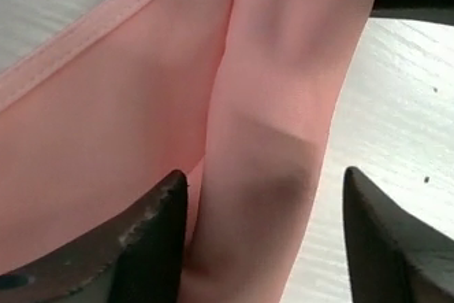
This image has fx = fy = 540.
### The pink cloth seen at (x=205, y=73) — left of the gripper or not?
A. Yes B. No
A

### What's the camera depth reading for the pink cloth?
A. 12.0 cm B. 25.7 cm C. 17.5 cm
C

